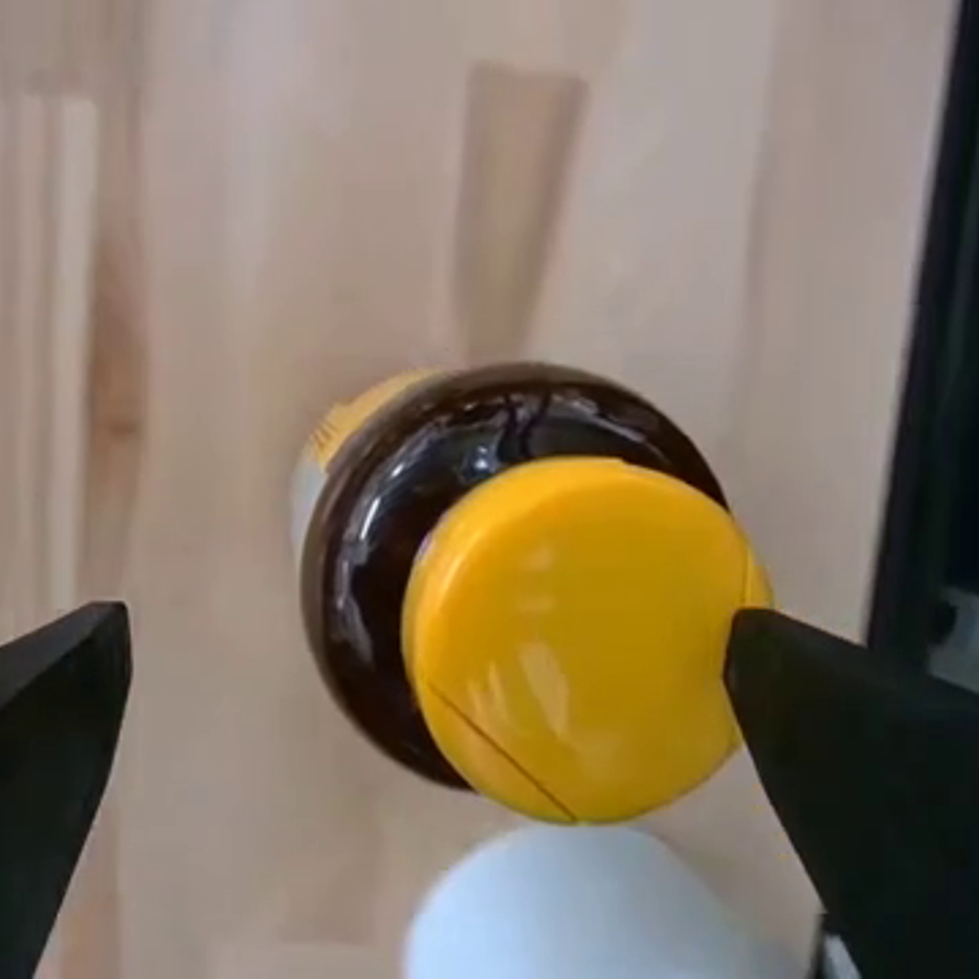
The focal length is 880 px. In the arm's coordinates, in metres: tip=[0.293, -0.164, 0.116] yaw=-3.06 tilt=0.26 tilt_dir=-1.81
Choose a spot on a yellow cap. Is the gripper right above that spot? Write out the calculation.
Yellow cap: pixel (588, 572)
Spot straight below the gripper: (449, 650)
Gap right in the image ≈ 0.016 m
Gap up in the image ≈ 0.010 m
Image right, in the arm's axes = (cos(yaw), sin(yaw)) = (cos(-3.06), sin(-3.06)) = (-0.997, -0.082)
Image up, in the arm's axes = (-sin(yaw), cos(yaw)) = (0.082, -0.997)
Move = gap right · image right + gap up · image up = 0.016 · (-0.997, -0.082) + 0.010 · (0.082, -0.997) = (-0.015, -0.011) m
Target = tip + move = (0.293, -0.164) + (-0.015, -0.011) = (0.278, -0.175) m
Distance to move = √((-0.015)² + (-0.011)²) = 0.019 m
Lined up (within 0.02 m)? 0.019 < 0.02, so yes
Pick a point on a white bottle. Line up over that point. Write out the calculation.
White bottle: pixel (569, 901)
Spot straight below the gripper: (449, 650)
Gap right in the image ≈ 0.059 m
Gap up in the image ≈ -0.114 m
Image right, in the arm's axes = (cos(yaw), sin(yaw)) = (cos(-3.06), sin(-3.06)) = (-0.997, -0.082)
Image up, in the arm's axes = (-sin(yaw), cos(yaw)) = (0.082, -0.997)
Move = gap right · image right + gap up · image up = 0.059 · (-0.997, -0.082) + (-0.114) · (0.082, -0.997) = (-0.068, 0.109) m
Target = tip + move = (0.293, -0.164) + (-0.068, 0.109) = (0.225, -0.055) m
Distance to move = √((-0.068)² + 0.109²) = 0.128 m
Already lined up (within 0.02 m)? 0.128 ≥ 0.02, so no
